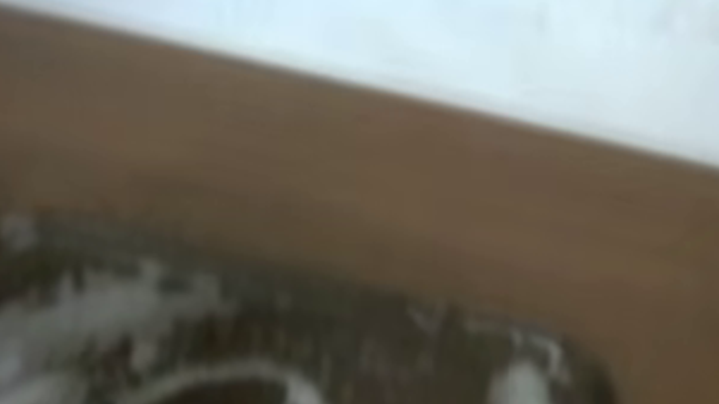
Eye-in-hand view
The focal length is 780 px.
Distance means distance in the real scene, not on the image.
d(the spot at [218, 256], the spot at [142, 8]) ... 0.288 meters
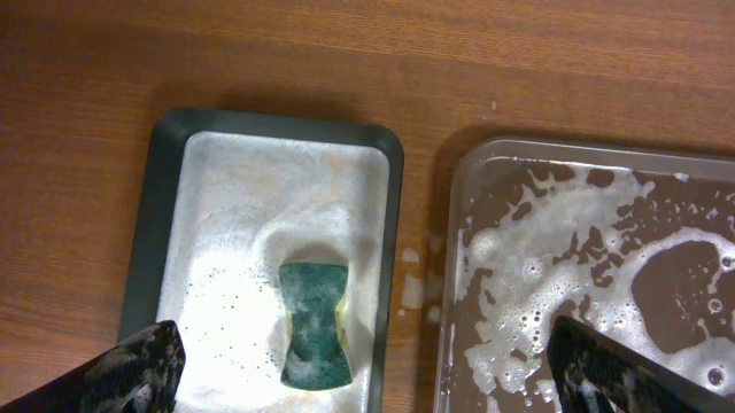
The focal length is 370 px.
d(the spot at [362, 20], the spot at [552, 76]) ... 0.176 meters
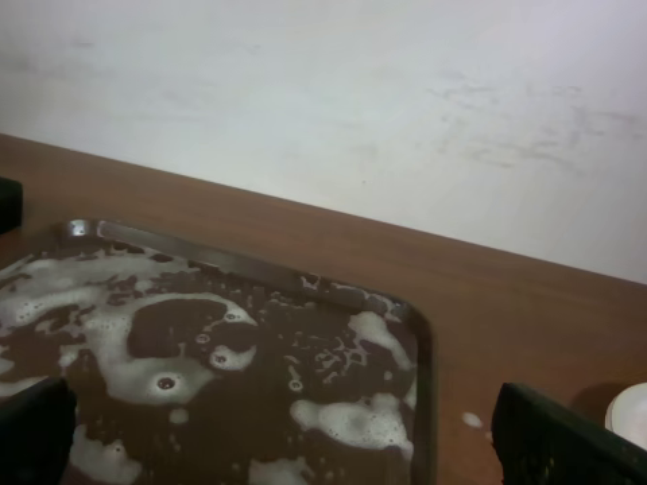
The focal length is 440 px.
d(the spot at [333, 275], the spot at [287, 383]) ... 0.176 meters
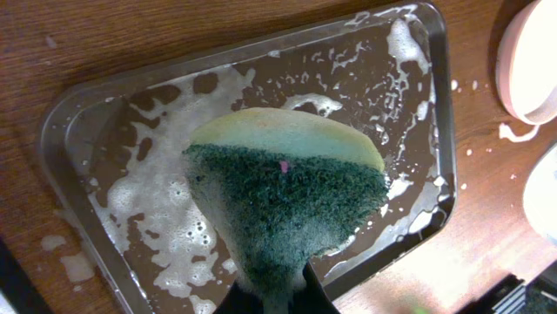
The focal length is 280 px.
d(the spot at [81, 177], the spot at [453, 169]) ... 0.427 meters
